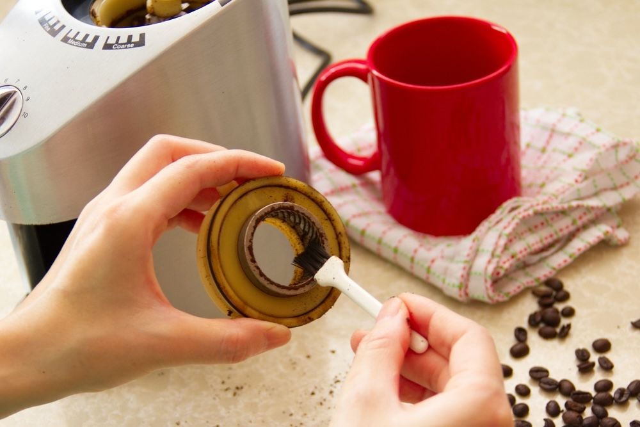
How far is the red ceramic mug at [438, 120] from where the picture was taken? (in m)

About 0.625 meters from the camera.

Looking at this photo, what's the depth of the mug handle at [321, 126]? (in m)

I'd estimate 0.691 meters.

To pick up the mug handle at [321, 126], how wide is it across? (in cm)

About 3.8 centimeters across.

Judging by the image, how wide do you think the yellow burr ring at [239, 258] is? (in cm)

I'd estimate 6.5 centimeters.

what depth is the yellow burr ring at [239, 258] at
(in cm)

Looks like 51.6 centimeters.

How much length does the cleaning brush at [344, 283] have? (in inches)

About 2.6 inches.

